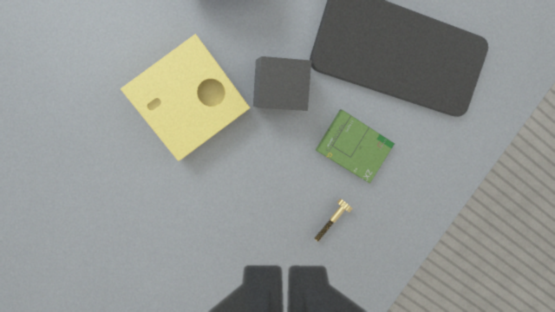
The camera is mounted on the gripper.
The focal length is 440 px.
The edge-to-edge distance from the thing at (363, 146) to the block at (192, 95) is 0.07 m.
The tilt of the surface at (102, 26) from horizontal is 0 deg.
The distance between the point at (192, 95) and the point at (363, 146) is 0.15 m.
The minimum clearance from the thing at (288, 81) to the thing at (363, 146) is 0.03 m.
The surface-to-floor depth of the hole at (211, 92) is 0.02 m.
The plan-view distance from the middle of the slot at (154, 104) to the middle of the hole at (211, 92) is 0.04 m.
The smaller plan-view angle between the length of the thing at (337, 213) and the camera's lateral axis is 50 deg.
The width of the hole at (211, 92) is 0.02 m.
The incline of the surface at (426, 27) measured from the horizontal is 0 deg.
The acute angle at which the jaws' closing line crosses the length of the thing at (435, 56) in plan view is 16 deg.
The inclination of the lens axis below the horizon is 78 deg.
